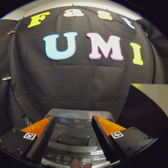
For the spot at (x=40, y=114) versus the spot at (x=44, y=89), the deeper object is the spot at (x=40, y=114).
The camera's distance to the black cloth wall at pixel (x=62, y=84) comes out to 673 millimetres.
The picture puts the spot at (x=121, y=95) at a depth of 751 millimetres.
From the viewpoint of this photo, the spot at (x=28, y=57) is 560 millimetres away.
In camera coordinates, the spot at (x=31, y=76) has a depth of 618 millimetres.
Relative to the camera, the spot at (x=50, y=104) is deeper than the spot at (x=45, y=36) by 198 millimetres.
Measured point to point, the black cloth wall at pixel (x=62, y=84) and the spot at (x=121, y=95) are 618 millimetres apart.
